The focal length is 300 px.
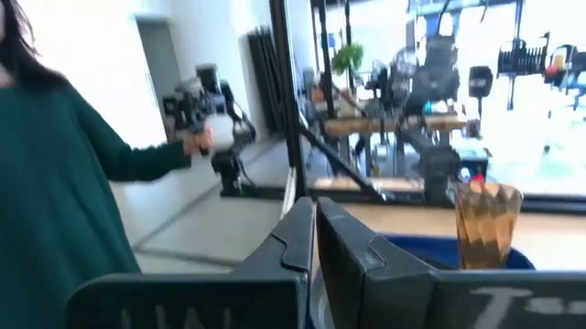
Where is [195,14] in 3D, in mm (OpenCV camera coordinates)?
(-1168, -1867, 3656)

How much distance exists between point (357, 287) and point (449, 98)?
0.63 m

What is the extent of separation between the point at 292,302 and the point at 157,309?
0.053 feet

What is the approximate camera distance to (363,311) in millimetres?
62

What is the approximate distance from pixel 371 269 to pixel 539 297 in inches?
1.13

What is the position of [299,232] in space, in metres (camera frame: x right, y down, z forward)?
(0.002, 0.017, 0.077)

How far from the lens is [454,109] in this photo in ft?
1.93

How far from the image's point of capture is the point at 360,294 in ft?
0.21

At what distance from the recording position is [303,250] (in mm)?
68

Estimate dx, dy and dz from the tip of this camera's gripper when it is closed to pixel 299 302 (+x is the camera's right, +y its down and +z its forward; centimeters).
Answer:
(-0.9, -0.2, -7.4)

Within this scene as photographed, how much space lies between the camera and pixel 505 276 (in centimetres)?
3.7

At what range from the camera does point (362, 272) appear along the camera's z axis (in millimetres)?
62

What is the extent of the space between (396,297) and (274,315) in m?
0.02

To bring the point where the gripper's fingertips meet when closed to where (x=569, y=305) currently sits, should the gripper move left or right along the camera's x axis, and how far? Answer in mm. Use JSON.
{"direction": "right", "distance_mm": 24}

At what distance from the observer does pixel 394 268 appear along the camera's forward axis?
2.40 inches

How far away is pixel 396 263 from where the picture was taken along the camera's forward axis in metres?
0.06

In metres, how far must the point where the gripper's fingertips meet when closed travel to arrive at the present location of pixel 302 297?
0.07

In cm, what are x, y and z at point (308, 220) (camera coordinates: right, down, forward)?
(0.5, 1.6, 8.5)

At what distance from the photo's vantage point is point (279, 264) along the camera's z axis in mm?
62
